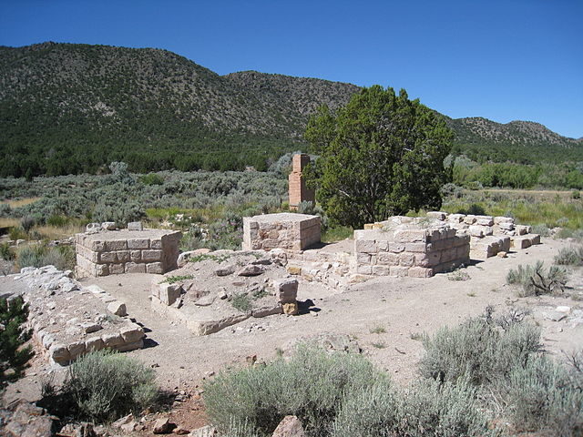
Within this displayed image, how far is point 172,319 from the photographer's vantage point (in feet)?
24.3

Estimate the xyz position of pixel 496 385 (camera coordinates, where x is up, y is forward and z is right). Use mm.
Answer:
(-1395, 3598, 1714)

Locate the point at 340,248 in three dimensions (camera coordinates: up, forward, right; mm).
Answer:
(-850, 12375, 1399)

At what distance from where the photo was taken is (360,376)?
142 inches

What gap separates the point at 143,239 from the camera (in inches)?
409

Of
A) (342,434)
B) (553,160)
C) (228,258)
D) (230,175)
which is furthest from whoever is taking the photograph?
(553,160)

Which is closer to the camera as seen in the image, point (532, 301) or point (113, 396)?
point (113, 396)

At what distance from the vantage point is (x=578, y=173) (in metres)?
28.8

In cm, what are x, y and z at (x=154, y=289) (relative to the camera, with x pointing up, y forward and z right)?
(-132, 808, -257)

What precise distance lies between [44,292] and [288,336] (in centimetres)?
431

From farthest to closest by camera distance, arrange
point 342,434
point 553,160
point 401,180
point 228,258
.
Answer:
point 553,160 > point 401,180 > point 228,258 > point 342,434

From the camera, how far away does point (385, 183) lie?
1465cm

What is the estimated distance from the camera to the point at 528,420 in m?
3.02

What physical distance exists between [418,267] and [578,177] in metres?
24.3

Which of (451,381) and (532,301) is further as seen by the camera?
(532,301)

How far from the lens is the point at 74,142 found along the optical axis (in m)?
44.8

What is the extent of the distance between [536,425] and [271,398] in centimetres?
189

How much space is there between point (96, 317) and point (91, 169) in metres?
32.4

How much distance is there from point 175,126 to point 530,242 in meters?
47.4

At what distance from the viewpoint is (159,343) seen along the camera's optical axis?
6238 millimetres

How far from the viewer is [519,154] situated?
4666cm

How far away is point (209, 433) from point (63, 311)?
4.11 meters

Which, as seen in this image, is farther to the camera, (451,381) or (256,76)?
(256,76)
